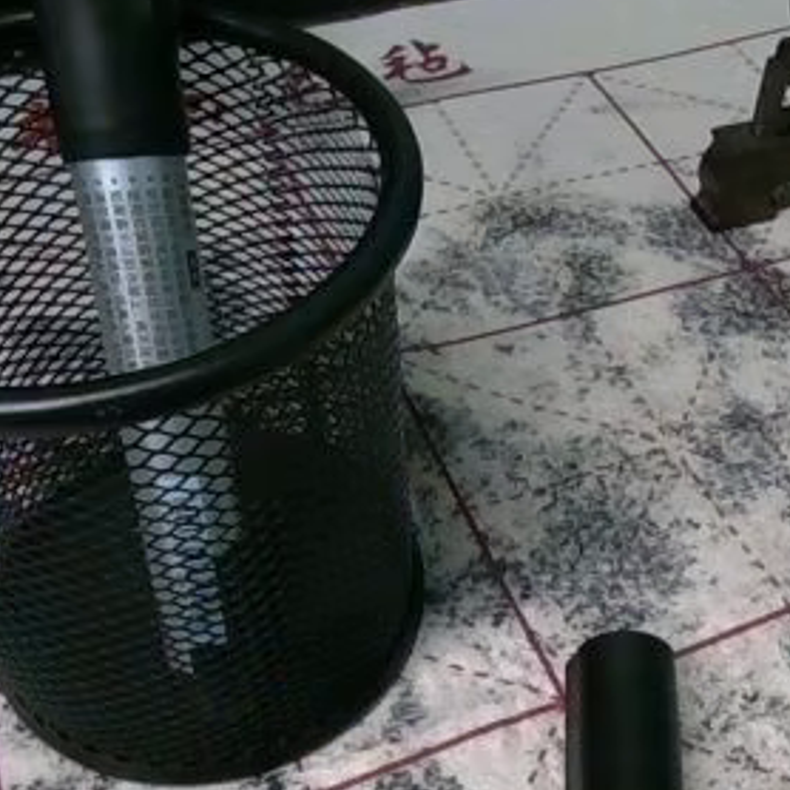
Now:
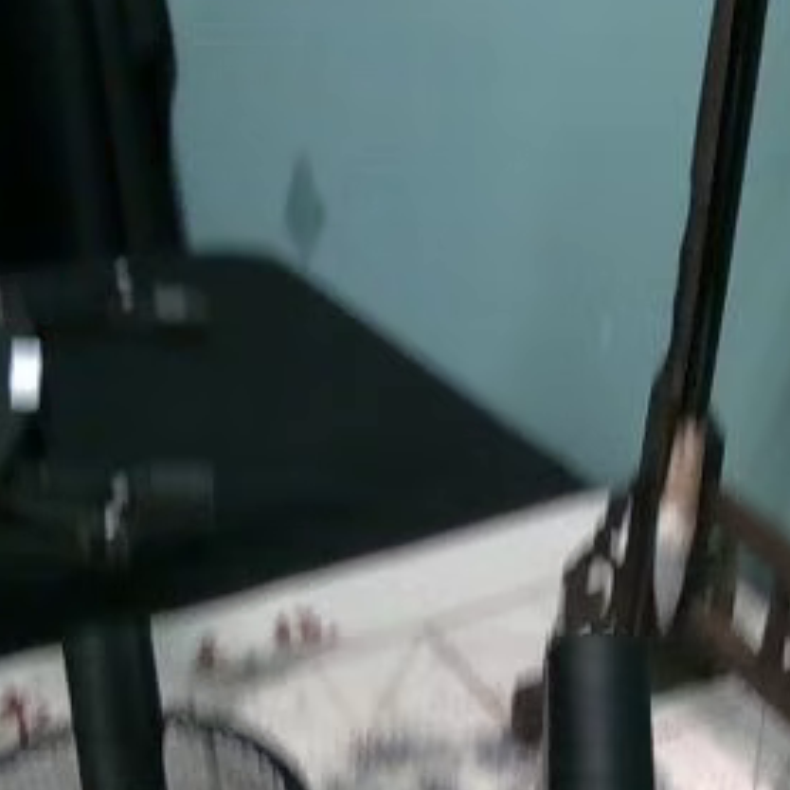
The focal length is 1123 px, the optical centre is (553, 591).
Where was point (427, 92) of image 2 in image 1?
out of view
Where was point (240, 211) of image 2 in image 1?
out of view
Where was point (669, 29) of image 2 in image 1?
out of view
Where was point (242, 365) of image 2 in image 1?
out of view
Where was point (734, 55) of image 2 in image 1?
out of view
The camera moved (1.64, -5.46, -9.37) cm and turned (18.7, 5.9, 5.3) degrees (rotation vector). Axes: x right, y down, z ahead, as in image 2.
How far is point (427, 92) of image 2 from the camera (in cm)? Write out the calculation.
In image 1: out of view, so can't triangulate
Depth ≈ 60.9 cm
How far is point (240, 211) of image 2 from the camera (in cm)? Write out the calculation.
In image 1: out of view, so can't triangulate
Depth ≈ 86.9 cm
